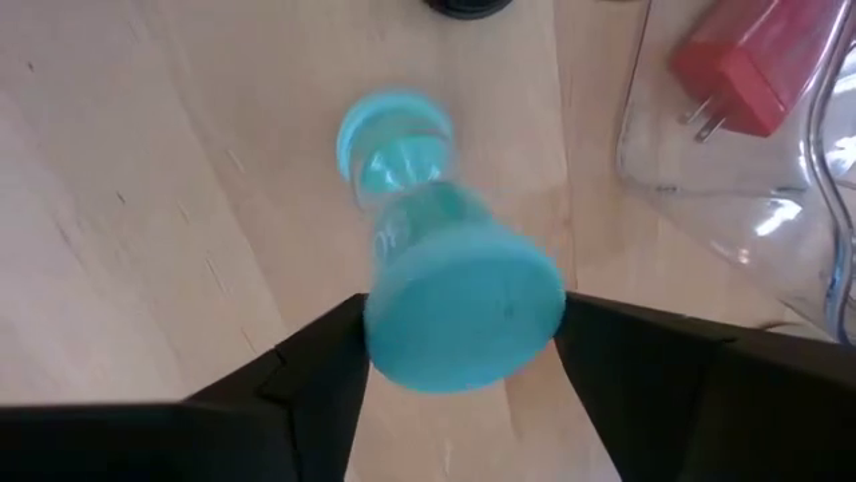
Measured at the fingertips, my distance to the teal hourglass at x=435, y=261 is 29mm.
